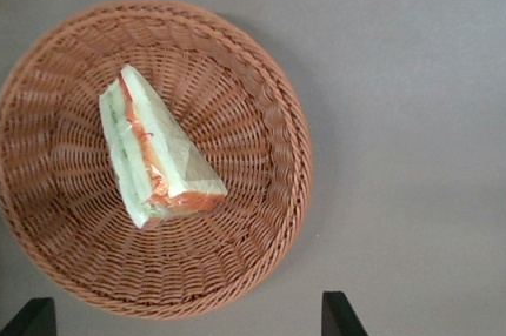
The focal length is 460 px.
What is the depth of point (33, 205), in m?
0.437
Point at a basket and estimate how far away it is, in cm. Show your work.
Location: (42, 202)
Endpoints: (35, 42), (268, 274)
Size in pixels = sqrt((268 - 35)**2 + (274 - 42)**2) = 329 px
True size ~ 29.0 cm
Depth = focal length * true size / size in pixels = 460 * 29.0 / 329 = 40.5 cm
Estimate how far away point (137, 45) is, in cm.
43.4
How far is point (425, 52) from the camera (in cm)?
44.0
